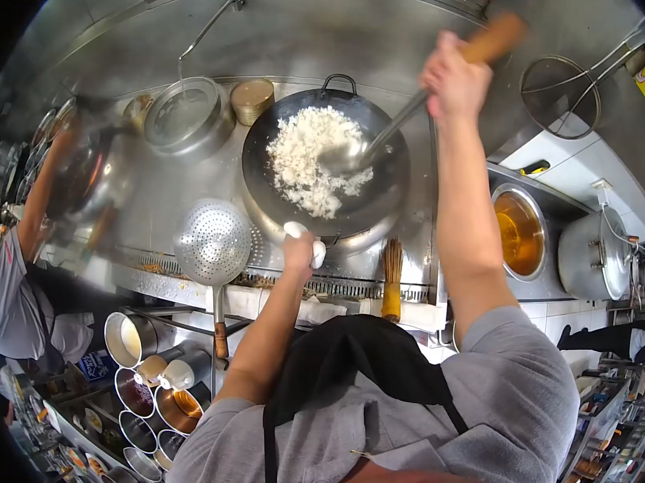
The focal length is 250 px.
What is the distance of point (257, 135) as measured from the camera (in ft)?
2.037

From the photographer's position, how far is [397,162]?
2.115 ft

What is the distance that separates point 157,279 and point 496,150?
1.109 meters

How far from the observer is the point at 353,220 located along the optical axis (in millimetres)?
661

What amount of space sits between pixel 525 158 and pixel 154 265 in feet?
4.289

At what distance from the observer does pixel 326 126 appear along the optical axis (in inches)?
27.11

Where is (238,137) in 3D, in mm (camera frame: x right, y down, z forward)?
(-323, -392, 839)

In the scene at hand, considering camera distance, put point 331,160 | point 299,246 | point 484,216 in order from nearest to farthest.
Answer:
1. point 484,216
2. point 299,246
3. point 331,160

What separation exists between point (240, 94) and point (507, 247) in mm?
1058

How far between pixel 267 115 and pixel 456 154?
1.756 ft

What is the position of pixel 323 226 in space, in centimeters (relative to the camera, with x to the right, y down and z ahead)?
(0.4, -4.0, 65.4)

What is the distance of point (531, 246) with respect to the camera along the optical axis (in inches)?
24.51

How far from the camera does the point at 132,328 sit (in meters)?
0.546

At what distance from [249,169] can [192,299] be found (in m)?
0.429

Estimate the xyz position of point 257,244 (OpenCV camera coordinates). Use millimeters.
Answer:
(-207, 8, 774)

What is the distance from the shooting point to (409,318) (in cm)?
69.0

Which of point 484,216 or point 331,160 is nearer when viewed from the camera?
point 484,216

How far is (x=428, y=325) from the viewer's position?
68.8 centimetres

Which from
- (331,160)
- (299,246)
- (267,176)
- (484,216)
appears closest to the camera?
(484,216)

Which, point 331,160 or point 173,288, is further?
point 173,288

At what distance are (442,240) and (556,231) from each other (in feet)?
3.147

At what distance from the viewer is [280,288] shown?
42.9 cm

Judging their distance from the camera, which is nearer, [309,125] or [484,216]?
[484,216]
